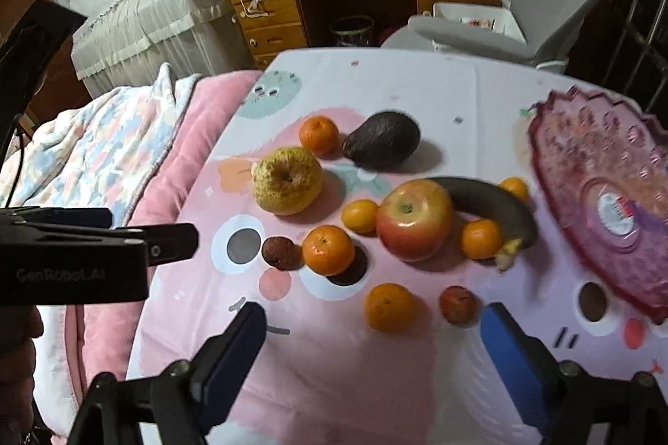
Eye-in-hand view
If the wrist camera were rolled a half turn about its viewing axis before the shot, which side of the pear would the dark banana appear on, left or right?
Left
Suppose a tracker confused the two and placed the wrinkled brown fruit at (280, 253) at the apple's location. In the image, is its error toward the left or right?
Right
With columns numbered from the right edge, is the column shift that would bring the dark banana to the centre negative or positive?
Positive
If you spun the picture half a turn, which of the dark avocado or the apple would sit lower in the frame?
The dark avocado
